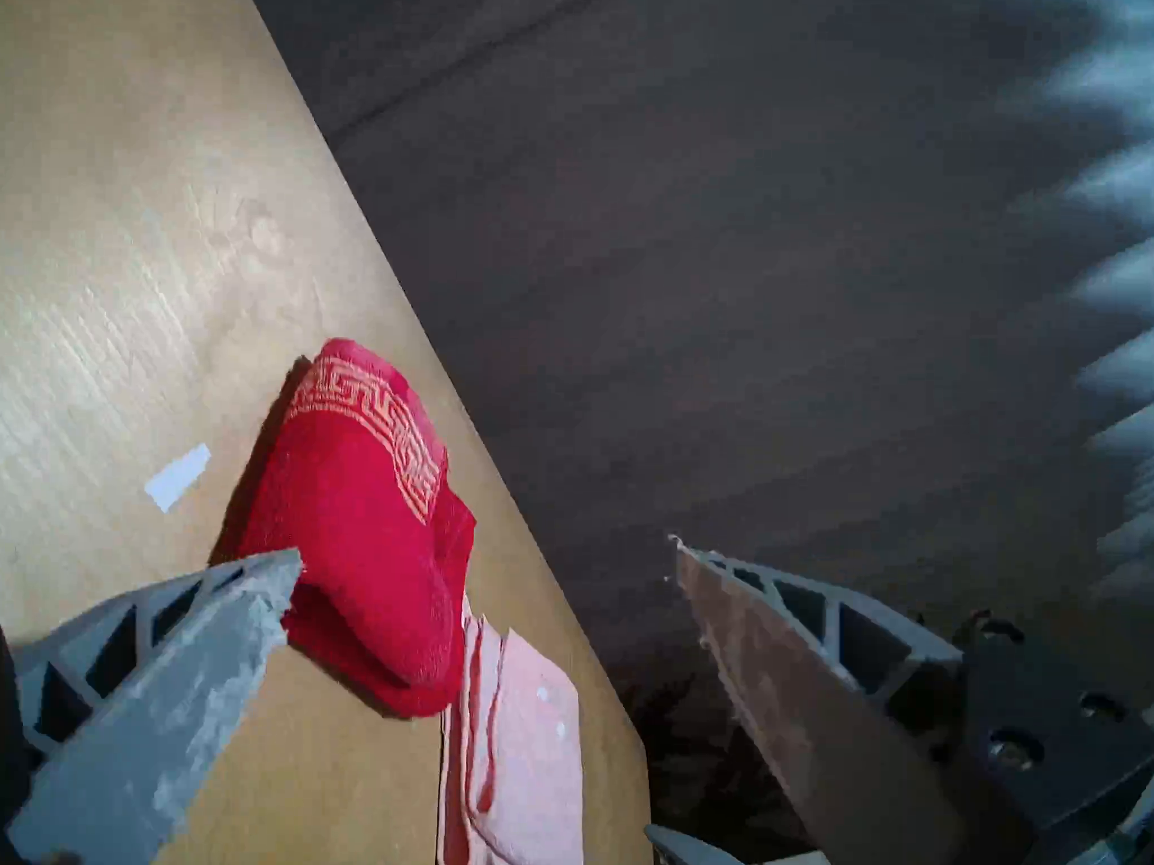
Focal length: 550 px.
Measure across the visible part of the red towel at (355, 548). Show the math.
Physical size: about 18.8 cm
Edges: (345, 677), (371, 352)
Size in the image = sqrt((371 - 345)^2 + (677 - 352)^2) = 326 px
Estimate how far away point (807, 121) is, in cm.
90.9
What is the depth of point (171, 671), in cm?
6.9
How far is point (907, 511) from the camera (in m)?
1.19
